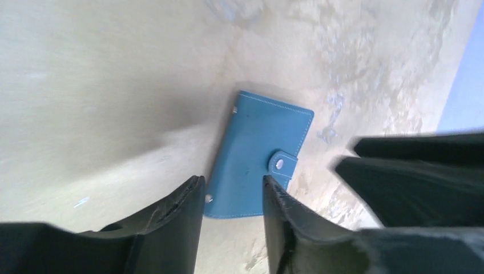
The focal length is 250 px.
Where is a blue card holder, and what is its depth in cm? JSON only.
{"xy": [269, 123], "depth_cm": 19.7}
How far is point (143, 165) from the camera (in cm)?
16.5
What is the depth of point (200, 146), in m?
0.19
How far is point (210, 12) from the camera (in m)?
0.16
